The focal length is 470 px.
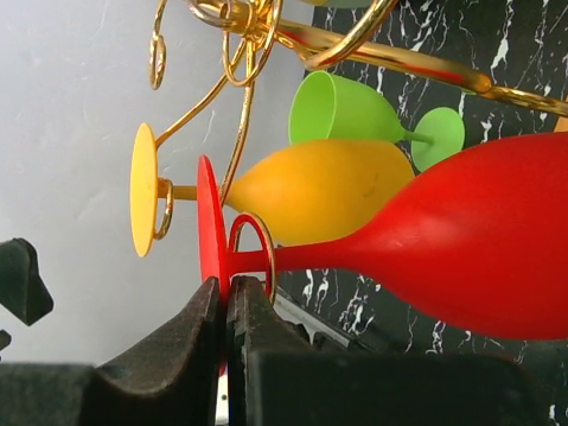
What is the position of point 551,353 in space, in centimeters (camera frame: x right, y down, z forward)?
(22.2, 11.6, 39.5)

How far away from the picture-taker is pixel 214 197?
0.510 feet

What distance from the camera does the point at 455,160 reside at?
0.176 metres

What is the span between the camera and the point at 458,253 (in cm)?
15.6

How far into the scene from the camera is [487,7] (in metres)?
0.488

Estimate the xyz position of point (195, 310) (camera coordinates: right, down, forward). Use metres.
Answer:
(-0.021, 0.023, 0.106)

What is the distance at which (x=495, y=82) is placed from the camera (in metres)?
0.471

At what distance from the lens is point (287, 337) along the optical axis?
0.297 ft

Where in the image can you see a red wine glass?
[502, 240]

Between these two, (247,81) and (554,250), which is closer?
(554,250)

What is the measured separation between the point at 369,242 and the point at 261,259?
0.042 meters

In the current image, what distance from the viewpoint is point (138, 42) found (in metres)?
0.697

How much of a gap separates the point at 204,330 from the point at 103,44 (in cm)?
68.7

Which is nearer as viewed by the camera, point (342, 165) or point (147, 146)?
point (147, 146)

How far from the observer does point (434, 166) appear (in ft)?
0.595

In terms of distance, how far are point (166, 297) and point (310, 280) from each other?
254 millimetres

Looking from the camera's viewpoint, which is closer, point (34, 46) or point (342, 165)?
point (342, 165)
